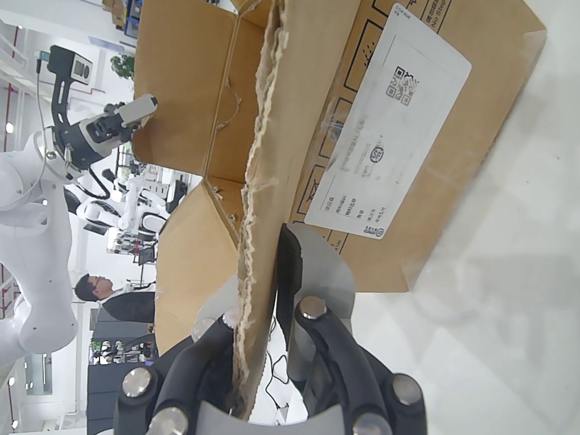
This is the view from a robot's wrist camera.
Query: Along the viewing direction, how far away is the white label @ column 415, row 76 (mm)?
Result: roughly 146 millimeters
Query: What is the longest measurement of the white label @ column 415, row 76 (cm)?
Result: roughly 12.5 centimeters
